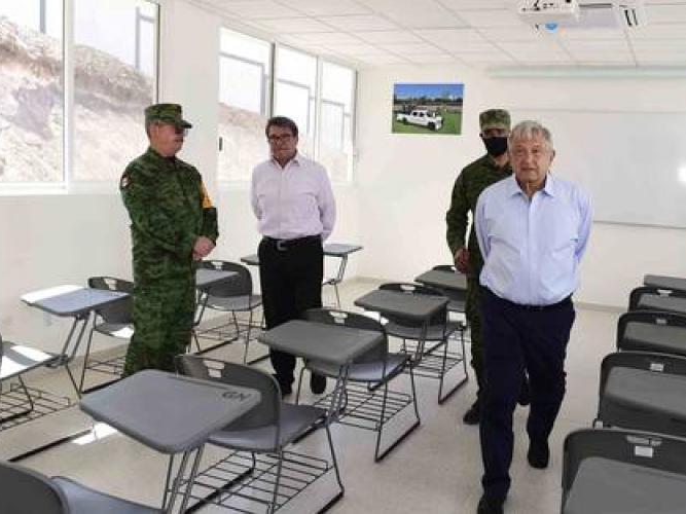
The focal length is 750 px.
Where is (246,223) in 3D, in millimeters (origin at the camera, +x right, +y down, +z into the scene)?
(-927, -320, 7150)

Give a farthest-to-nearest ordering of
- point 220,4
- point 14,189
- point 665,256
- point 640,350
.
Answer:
point 665,256
point 220,4
point 14,189
point 640,350

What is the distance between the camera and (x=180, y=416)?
198cm

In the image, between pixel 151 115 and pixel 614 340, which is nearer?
pixel 151 115

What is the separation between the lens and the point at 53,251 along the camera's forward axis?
4.88 m

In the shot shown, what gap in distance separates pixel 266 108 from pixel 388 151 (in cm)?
224

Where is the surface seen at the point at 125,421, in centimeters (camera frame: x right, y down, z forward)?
(-56, 43, 193)

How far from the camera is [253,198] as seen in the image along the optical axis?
4.64 meters

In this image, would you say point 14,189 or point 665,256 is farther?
point 665,256

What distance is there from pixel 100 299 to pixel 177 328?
55 centimetres

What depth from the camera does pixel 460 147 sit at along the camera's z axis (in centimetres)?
899

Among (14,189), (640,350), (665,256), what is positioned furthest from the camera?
(665,256)

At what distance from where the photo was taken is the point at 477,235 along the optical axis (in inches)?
132

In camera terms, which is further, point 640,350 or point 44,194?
point 44,194

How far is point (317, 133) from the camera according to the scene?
8761 mm

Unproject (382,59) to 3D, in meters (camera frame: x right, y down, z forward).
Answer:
(0.44, -2.25, 8.52)

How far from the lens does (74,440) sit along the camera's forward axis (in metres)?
3.81

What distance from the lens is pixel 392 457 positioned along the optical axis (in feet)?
12.5

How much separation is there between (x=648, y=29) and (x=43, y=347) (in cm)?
515

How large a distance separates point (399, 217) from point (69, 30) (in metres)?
5.20

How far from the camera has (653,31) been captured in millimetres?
6097

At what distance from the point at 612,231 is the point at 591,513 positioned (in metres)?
7.36

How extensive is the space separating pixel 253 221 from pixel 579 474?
579 cm
